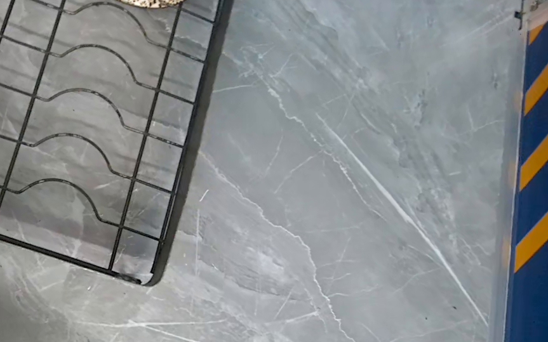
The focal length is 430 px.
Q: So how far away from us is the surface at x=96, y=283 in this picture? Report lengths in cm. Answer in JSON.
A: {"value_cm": 30.5}
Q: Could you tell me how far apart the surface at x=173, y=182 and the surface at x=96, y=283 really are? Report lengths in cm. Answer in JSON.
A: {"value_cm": 9.8}
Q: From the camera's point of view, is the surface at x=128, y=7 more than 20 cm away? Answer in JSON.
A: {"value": true}
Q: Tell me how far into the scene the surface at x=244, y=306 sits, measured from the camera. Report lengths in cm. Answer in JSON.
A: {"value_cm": 35.3}
